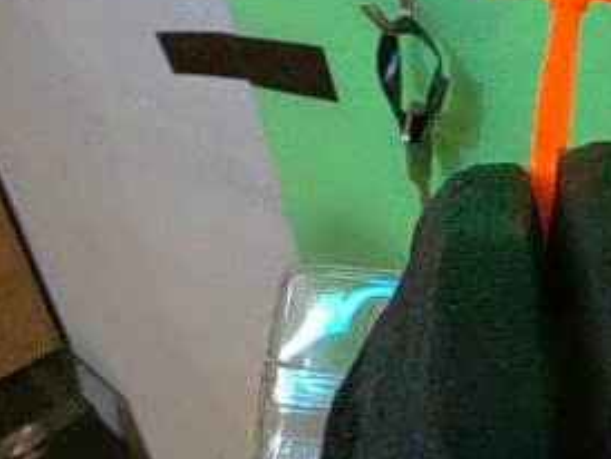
(1) Give me the depth of the spot at pixel [382, 85]. Measure in inches. No need to be exact. Number only.
Solution: 9
(2) Give me the depth of the spot at pixel [402, 163]. Measure in inches. No need to be exact. Number only.
Solution: 10
(3) Give me the depth of the spot at pixel [328, 453]. Measure in inches. No need to be exact. Number only.
Solution: 3
(4) Give me the depth of the spot at pixel [402, 306]. Measure in inches. No need to be exact. Number only.
Solution: 3
(5) Give me the depth of the spot at pixel [123, 417]. Measure in inches. No need to be exact. Number only.
Solution: 28
(6) Give me the depth of the spot at pixel [183, 65]. Measure in inches. No need to be exact. Number only.
Solution: 14
